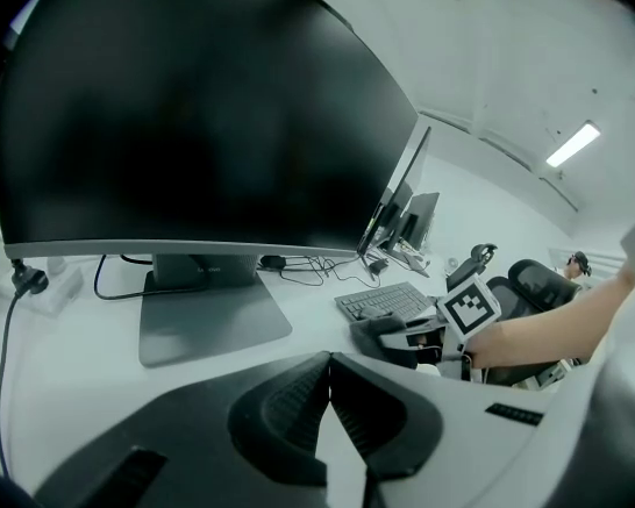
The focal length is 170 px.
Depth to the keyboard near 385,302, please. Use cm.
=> 43.1
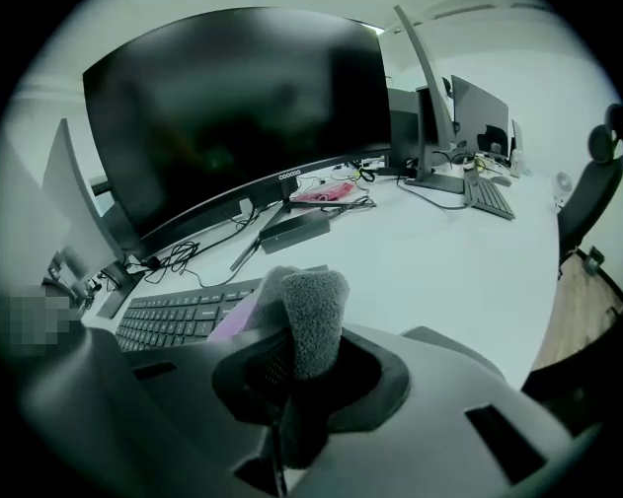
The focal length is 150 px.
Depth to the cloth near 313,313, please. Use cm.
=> 7.8
